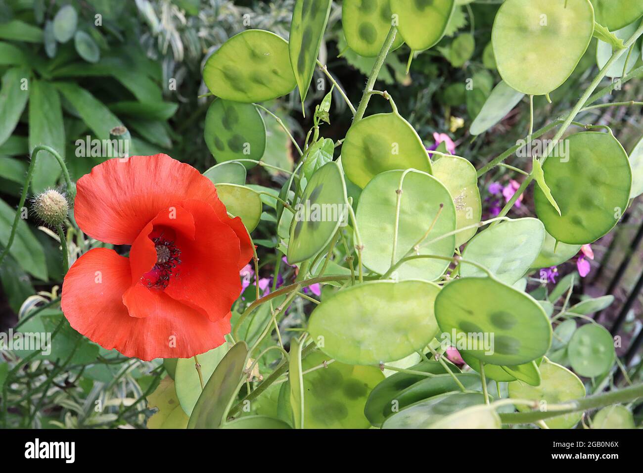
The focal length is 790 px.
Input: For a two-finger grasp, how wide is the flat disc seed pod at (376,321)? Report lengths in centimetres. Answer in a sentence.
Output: The breadth of the flat disc seed pod at (376,321) is about 2.7 cm.
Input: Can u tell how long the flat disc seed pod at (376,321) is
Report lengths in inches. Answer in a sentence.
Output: Based on the photo, the length of the flat disc seed pod at (376,321) is estimated at 1.7 in.
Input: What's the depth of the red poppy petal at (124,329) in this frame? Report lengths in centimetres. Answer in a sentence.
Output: From the viewpoint of this photo, the red poppy petal at (124,329) is 30.3 cm away.
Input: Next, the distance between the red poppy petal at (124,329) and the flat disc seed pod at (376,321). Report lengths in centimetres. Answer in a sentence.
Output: The Euclidean distance from the red poppy petal at (124,329) to the flat disc seed pod at (376,321) measures 10.1 cm.
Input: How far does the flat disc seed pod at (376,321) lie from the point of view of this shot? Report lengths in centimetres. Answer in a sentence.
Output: The flat disc seed pod at (376,321) appears at a camera distance of 26.5 cm.
